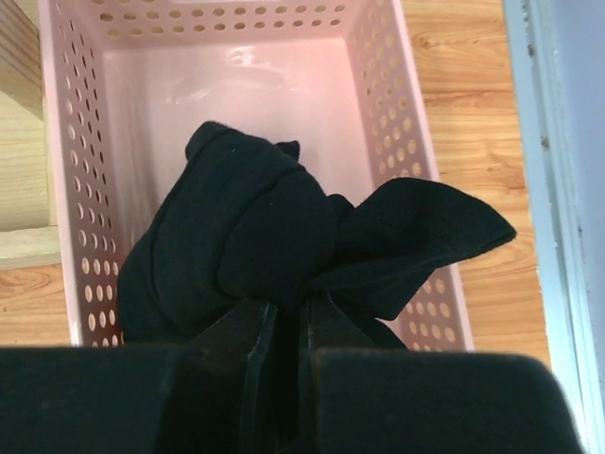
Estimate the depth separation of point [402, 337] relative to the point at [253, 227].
~18.5 centimetres.
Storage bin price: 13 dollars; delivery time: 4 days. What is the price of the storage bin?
The storage bin costs 13 dollars.
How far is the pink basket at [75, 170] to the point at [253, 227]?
~15.0 centimetres.
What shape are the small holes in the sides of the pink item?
The holes are rounded ovals.
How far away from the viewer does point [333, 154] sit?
~32.0 centimetres.
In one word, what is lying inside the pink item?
Cloth
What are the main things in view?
A basket, dark cloth, gripper and wooden surface
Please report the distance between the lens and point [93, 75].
~27.8 centimetres.
